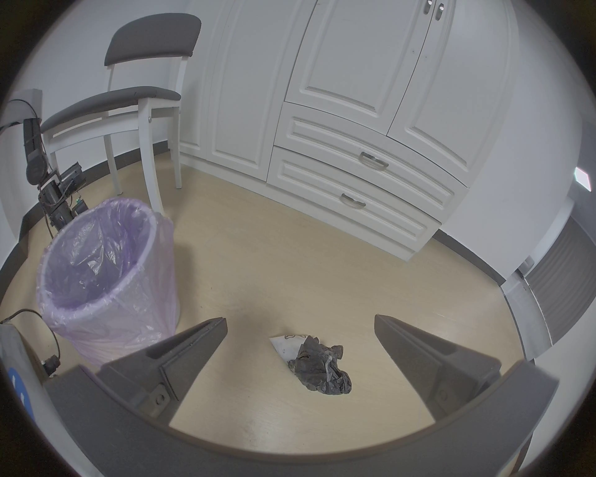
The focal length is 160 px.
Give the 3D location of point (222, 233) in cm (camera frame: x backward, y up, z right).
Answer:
(-54.1, 1.8, -27.0)

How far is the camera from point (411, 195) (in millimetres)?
532

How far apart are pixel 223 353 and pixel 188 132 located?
41.32 inches

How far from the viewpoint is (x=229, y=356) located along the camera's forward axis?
0.284 metres

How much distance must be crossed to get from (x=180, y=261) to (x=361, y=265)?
2.093 ft

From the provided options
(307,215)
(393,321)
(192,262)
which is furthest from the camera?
(307,215)

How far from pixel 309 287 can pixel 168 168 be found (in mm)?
1064

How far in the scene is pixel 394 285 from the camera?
57.5 cm

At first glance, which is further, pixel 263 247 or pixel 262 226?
pixel 262 226

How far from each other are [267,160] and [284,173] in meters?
0.100

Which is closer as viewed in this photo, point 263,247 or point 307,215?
point 263,247

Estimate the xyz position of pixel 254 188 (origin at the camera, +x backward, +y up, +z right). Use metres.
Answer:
(-0.801, 0.257, -0.224)

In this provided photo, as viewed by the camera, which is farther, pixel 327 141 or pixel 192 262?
pixel 327 141

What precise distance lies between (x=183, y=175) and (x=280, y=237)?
28.08 inches

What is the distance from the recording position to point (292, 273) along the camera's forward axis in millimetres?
500

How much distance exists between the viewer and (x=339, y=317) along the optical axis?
424 millimetres

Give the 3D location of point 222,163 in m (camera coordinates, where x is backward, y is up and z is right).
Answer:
(-0.761, 0.398, -0.400)

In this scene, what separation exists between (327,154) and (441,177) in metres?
0.447

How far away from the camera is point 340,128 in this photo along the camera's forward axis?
0.496 m

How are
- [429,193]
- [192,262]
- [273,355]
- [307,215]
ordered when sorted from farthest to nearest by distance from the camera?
[307,215]
[429,193]
[192,262]
[273,355]

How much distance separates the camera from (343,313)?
1.428ft

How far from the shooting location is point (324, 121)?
1.639ft

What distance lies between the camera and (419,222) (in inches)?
22.76
